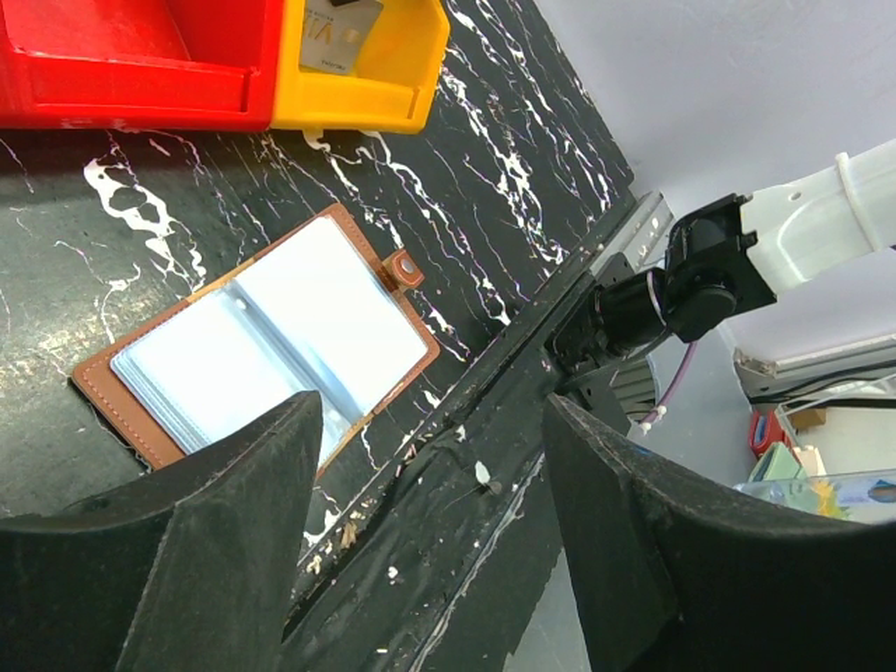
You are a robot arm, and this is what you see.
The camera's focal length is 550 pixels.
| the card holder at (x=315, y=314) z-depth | 28.1cm |
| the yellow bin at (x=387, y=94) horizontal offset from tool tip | left: 3.0cm |
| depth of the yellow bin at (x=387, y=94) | 33.1cm |
